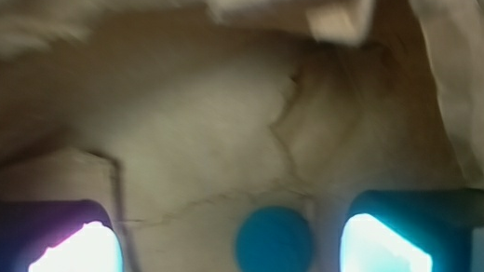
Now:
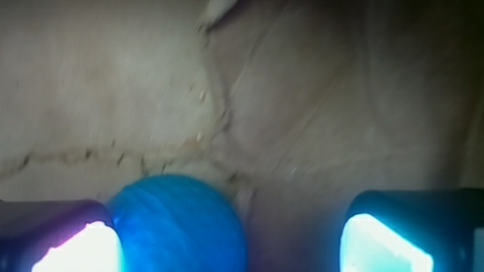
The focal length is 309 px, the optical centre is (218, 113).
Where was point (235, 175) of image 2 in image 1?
[302, 195]
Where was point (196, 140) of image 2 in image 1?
[277, 179]
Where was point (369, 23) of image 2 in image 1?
[365, 94]
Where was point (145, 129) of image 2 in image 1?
[248, 178]
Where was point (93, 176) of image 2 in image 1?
[226, 208]
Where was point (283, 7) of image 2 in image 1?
[311, 97]
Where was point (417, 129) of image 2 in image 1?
[407, 151]
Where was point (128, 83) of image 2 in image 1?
[233, 155]
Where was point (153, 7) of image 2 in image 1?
[237, 110]
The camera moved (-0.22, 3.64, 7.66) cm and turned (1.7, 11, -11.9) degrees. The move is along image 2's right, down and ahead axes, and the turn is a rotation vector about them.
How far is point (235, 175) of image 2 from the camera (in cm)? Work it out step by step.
Match in image 1: (302, 195)
Lens distortion: small
Corrected for the turn = (302, 195) rotated by (-1.7, -11, 11.9) degrees = (223, 212)
Shift in y = 212 - 175 = 37 px
Pixels from centre = 212 - 113 = 99 px
Depth = (focal length · move down - pixels from centre · move ahead) / shift = (309 · 3.64 - 99 · 7.66) / 37 = (1124.76 - 758.34) / 37 = 366.42 / 37 = 9.9 cm
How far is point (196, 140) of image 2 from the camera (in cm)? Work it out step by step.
Match in image 1: (277, 179)
Lens distortion: small
Corrected for the turn = (277, 179) rotated by (-1.7, -11, 11.9) degrees = (202, 192)
Shift in y = 192 - 140 = 52 px
Pixels from centre = 192 - 113 = 79 px
Depth = (focal length · move down - pixels from centre · move ahead) / shift = (309 · 3.64 - 79 · 7.66) / 52 = (1124.76 - 605.14) / 52 = 519.62 / 52 = 10.0 cm
